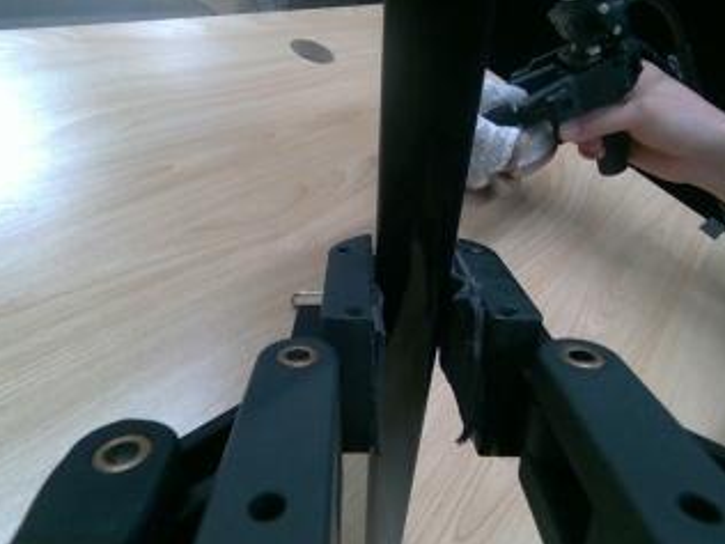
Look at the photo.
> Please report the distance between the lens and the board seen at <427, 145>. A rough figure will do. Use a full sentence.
From the look of it, the board seen at <427, 145> is 78 mm from the camera.
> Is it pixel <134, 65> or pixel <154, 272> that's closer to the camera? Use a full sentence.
Comparing how far pixel <134, 65> and pixel <154, 272> are from the camera, the nearer is pixel <154, 272>.
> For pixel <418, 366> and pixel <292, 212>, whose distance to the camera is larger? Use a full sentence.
Of pixel <418, 366> and pixel <292, 212>, the more distant from the viewpoint is pixel <292, 212>.
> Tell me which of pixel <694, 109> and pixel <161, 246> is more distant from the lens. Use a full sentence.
Depth comparison of pixel <694, 109> and pixel <161, 246>: the farther is pixel <694, 109>.
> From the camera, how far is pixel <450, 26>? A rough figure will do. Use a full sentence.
The camera sees pixel <450, 26> at a depth of 69 mm.
